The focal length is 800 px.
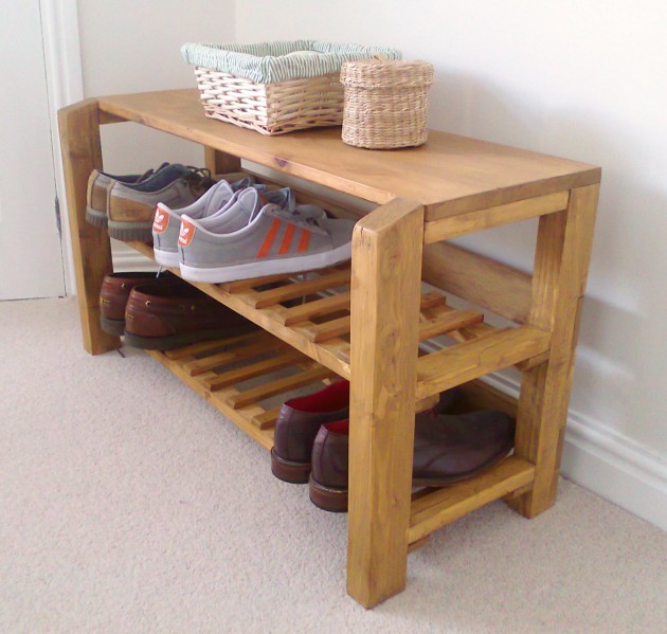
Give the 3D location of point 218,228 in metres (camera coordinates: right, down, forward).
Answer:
(-0.21, -0.16, 1.45)

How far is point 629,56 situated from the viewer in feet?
4.02

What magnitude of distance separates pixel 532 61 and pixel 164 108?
724 millimetres

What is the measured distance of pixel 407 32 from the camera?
160 centimetres

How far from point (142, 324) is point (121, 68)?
775mm

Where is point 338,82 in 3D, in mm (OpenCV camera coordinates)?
(8, -413, 1413)

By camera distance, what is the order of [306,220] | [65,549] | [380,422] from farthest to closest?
[306,220]
[65,549]
[380,422]

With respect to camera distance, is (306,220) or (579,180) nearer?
(579,180)

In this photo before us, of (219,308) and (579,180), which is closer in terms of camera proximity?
(579,180)

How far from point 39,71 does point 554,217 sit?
141 centimetres

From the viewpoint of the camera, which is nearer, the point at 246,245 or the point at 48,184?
the point at 246,245

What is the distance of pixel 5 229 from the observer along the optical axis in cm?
212

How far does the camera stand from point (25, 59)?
1984 mm

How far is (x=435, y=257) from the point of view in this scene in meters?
1.48

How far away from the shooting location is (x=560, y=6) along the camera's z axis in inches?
51.1

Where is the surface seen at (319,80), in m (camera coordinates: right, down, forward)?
(-0.02, -0.41, 1.38)

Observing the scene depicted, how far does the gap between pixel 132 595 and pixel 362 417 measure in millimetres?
452

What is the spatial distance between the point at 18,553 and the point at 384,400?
66cm

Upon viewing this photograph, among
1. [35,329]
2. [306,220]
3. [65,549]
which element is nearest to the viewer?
[65,549]

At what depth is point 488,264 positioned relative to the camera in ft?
4.60

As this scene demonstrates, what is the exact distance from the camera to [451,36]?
4.93ft

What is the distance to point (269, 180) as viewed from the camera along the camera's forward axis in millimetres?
1903

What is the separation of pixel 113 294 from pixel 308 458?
0.66 m
